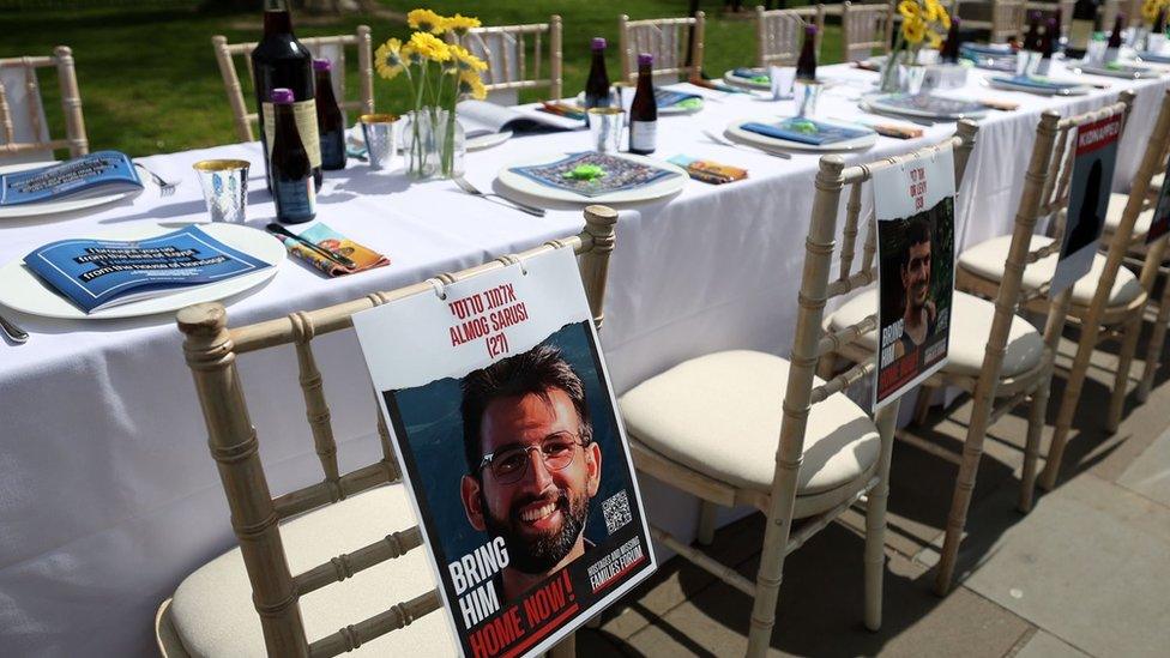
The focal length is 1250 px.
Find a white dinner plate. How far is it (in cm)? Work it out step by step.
Pixel: (609, 197)
Endpoints: (496, 177), (686, 182)
Size in the image = sqrt((686 - 496)^2 + (182 - 177)^2) = 190 px
Actual size: about 27.6 cm
Depth = focal length * actual size / size in the image = 1250 * 27.6 / 190 = 181.6 cm
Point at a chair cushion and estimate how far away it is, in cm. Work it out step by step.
Pixel: (327, 607)
Endpoints: (172, 614), (428, 563)
Size in the image = sqrt((428 - 172)^2 + (614 - 563)^2) = 261 px
Actual size: about 29.8 cm
Depth = focal length * actual size / size in the image = 1250 * 29.8 / 261 = 142.7 cm
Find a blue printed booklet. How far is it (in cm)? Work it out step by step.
Pixel: (137, 267)
Endpoints: (34, 272), (271, 265)
Size in the image = sqrt((271 - 34)^2 + (272 - 265)^2) = 237 px
Actual size: about 27.5 cm
Depth = focal length * actual size / size in the image = 1250 * 27.5 / 237 = 145.0 cm
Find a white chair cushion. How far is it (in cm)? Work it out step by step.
Pixel: (746, 423)
Endpoints: (623, 397), (878, 452)
Size in the image = sqrt((878 - 623)^2 + (452 - 397)^2) = 261 px
Actual size: about 37.5 cm
Depth = focal length * actual size / size in the image = 1250 * 37.5 / 261 = 179.6 cm
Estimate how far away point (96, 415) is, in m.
1.359
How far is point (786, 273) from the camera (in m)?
2.130
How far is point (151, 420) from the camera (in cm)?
140.6
